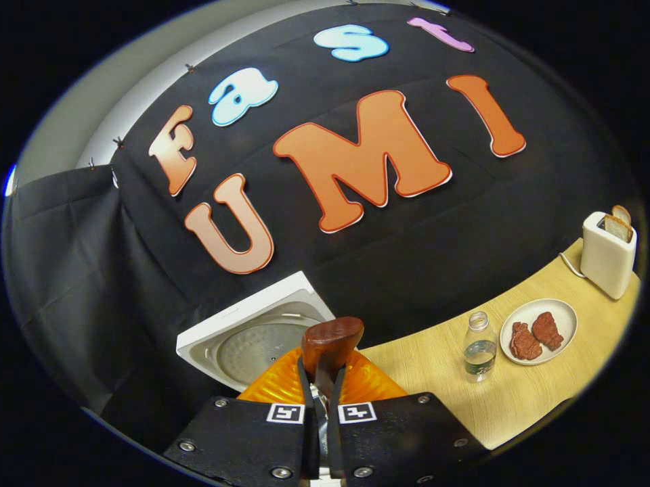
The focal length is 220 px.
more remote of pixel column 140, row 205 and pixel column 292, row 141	Pixel column 140, row 205.
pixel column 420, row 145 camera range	45 cm.
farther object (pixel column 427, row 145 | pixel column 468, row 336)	Pixel column 427, row 145.
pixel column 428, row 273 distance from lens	55 cm.
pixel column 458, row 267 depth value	53 cm.
